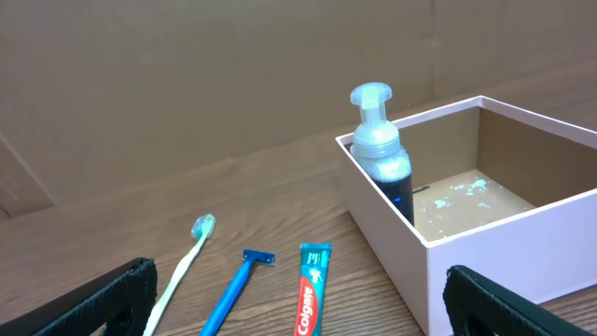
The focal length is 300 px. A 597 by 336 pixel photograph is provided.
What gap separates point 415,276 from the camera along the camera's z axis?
8.65 inches

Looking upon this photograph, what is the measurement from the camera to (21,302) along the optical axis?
38.1 cm

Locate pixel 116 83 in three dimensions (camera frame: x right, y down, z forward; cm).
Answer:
(-31.5, -14.7, 51.4)

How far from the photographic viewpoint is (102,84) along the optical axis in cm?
51.1

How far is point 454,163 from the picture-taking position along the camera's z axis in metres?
0.394

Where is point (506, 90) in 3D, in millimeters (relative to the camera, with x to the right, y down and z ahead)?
(419, -161, 608)

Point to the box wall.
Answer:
(466, 261)

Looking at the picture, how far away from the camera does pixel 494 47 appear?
1.995 ft

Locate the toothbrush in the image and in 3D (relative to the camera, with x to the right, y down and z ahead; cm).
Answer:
(182, 271), at (-14.0, 12.1, 35.8)

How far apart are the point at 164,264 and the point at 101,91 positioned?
1.097 ft

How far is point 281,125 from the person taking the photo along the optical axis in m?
0.603

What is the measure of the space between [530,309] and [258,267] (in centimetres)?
30.5

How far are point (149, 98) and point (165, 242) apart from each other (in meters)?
0.266

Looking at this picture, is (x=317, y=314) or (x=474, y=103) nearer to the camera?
(x=317, y=314)

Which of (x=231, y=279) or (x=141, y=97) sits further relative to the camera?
(x=141, y=97)

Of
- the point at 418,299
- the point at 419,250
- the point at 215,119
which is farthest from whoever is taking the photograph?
the point at 215,119

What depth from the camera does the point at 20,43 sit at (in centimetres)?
46.6

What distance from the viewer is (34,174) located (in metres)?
0.565

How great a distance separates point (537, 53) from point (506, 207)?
1.618ft
